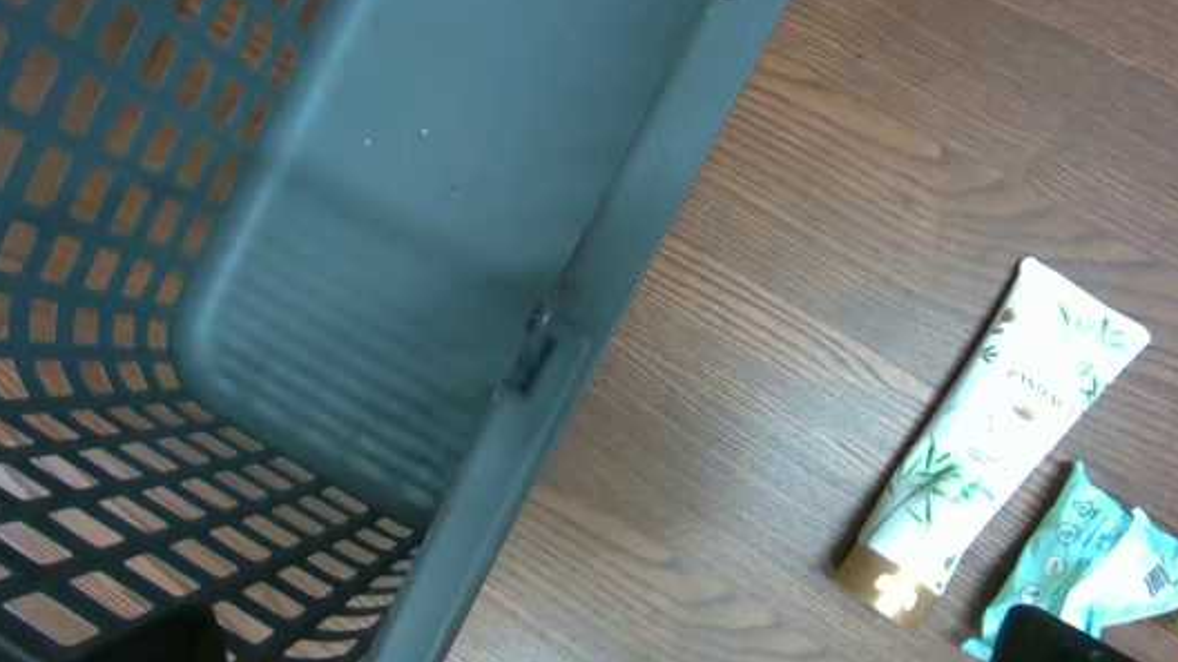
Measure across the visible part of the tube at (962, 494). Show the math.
True size ≈ 21.3 cm
Endpoints: (886, 616), (1088, 296)
Apparent size = sqrt((1088 - 886)^2 + (616 - 296)^2) = 378 px
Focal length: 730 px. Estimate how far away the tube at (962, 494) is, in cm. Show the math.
Distance = focal length * true size / apparent size = 730 * 21.3 / 378 = 41.1 cm
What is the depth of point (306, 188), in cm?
46.2
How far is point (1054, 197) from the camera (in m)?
0.41
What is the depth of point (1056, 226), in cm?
40.9
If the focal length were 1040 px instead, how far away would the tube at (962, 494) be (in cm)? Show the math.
Distance = focal length * true size / apparent size = 1040 * 21.3 / 378 = 58.6 cm
